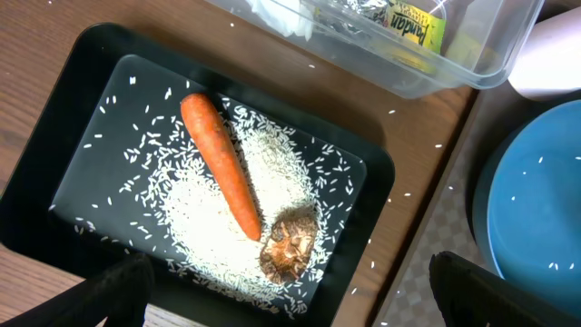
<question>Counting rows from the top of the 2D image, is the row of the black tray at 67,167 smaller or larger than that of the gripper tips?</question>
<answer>The row number is smaller for the black tray at 67,167.</answer>
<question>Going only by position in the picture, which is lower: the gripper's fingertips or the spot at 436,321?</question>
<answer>In the picture, the spot at 436,321 appears lower than the gripper's fingertips.</answer>
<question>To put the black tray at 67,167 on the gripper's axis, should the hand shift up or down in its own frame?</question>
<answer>You'd move down.</answer>
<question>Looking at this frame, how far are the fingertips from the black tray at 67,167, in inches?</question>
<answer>10.0 in in a straight line.</answer>
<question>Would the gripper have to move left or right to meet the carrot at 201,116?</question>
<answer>Going by the photo, left.</answer>
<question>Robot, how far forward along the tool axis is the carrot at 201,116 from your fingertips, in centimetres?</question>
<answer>That'd be 16.1 cm.</answer>
